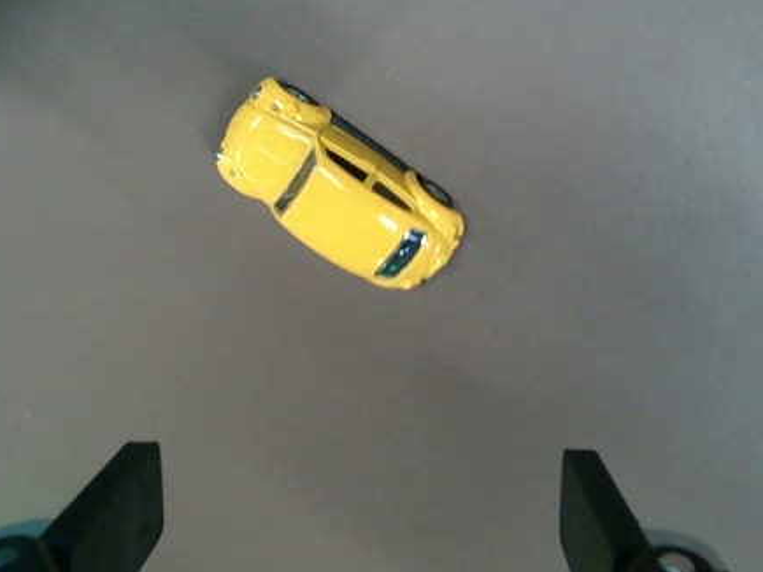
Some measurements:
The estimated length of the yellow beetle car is 10 centimetres.
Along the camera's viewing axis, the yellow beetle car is 26 centimetres out.
